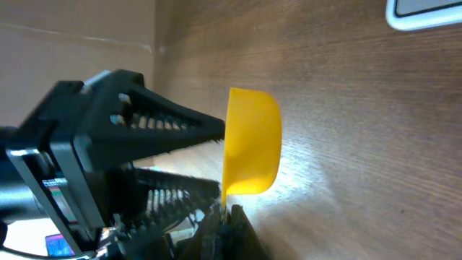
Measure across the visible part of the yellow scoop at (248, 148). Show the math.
Actual size ≈ 2.4 cm
Edges: (225, 147), (280, 150)
Apparent size = √((280 − 225)² + (150 − 147)²) = 55 px
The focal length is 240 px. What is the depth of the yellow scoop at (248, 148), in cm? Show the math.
Depth = focal length × actual size ÷ apparent size = 240 × 2.4 ÷ 55 = 10.5 cm
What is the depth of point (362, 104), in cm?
18.8
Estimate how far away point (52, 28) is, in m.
0.631
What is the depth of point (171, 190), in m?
0.184
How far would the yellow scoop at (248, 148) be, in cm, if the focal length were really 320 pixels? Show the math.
Depth = focal length × actual size ÷ apparent size = 320 × 2.4 ÷ 55 = 14.0 cm
